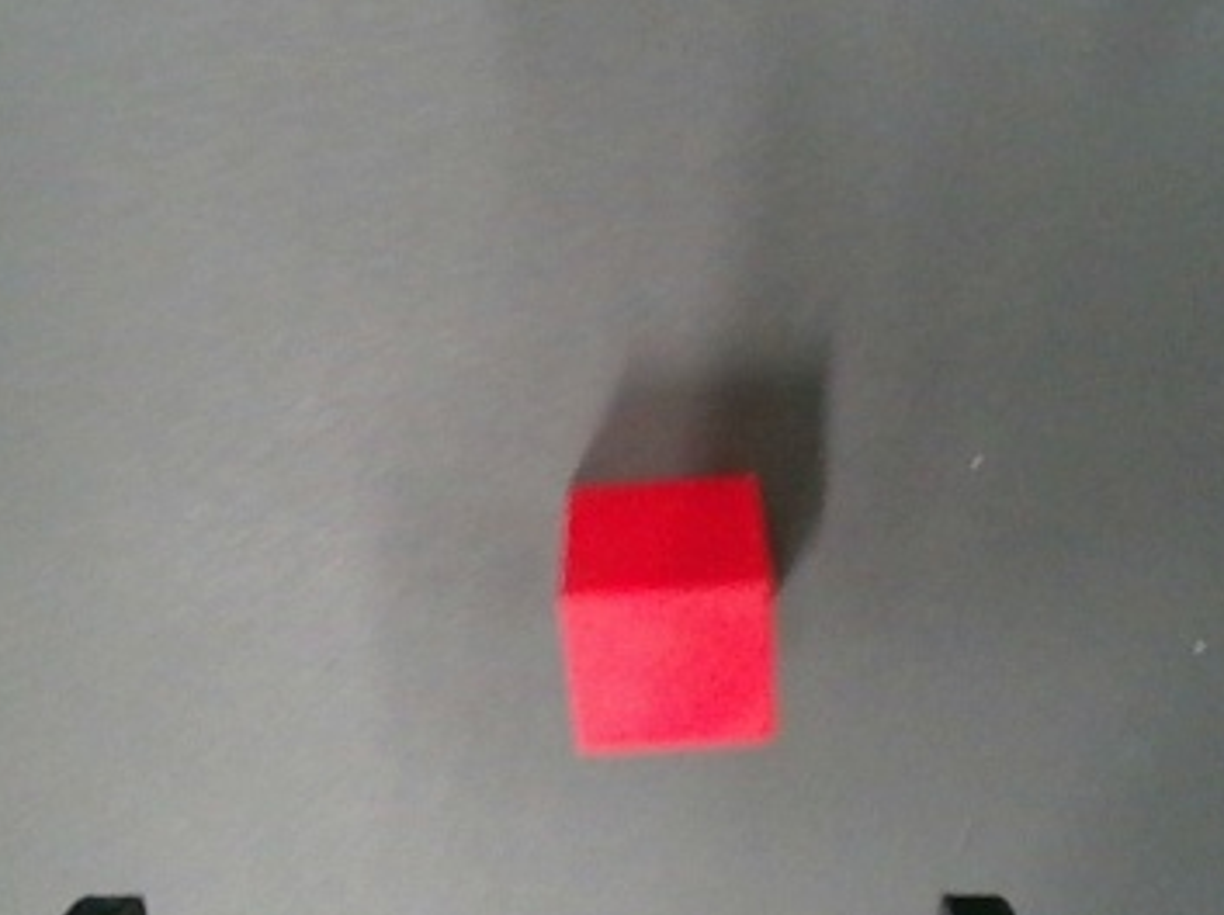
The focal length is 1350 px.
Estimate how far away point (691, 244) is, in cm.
23.2
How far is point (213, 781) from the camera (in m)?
0.296
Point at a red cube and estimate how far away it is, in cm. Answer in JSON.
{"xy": [670, 563], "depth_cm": 23.2}
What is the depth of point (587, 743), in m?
0.240
